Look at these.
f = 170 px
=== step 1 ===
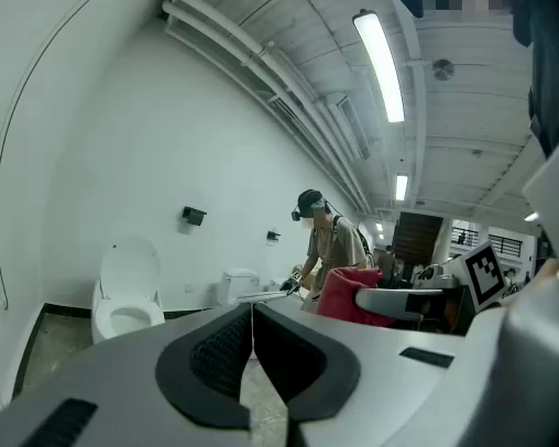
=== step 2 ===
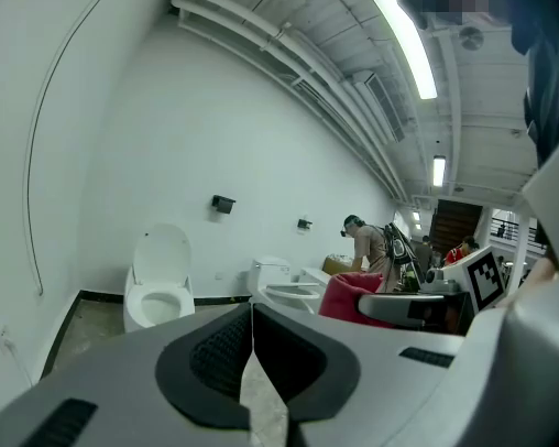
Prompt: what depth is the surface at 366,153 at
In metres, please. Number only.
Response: 2.72

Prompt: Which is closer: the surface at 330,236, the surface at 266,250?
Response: surface at 266,250

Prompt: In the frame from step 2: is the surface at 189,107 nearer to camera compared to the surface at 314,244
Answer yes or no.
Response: yes

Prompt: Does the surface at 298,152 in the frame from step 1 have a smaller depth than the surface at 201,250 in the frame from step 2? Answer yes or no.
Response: no

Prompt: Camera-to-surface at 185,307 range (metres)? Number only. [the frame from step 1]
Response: 1.29

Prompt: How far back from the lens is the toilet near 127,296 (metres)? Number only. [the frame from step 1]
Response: 0.65

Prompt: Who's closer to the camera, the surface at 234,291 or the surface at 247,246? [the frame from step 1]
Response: surface at 234,291

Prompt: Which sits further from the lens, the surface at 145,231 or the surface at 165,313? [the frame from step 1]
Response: surface at 165,313

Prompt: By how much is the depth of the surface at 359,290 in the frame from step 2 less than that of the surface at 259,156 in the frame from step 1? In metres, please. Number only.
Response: 1.57

